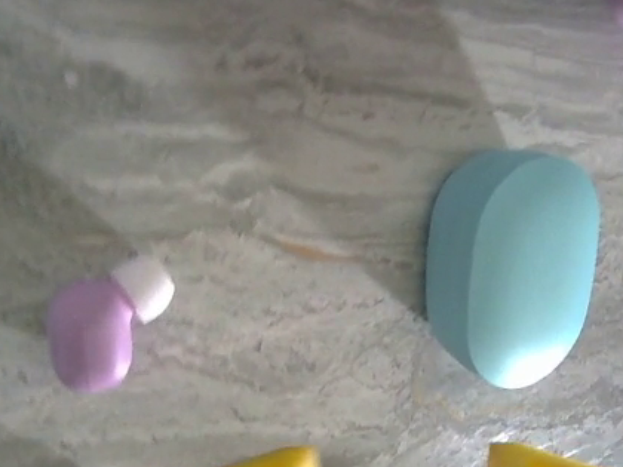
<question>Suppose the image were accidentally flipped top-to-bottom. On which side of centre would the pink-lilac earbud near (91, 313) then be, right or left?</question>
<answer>left</answer>
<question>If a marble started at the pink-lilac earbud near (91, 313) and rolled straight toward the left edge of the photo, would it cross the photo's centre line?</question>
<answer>no</answer>
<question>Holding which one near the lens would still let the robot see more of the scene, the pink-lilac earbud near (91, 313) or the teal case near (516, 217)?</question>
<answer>the pink-lilac earbud</answer>
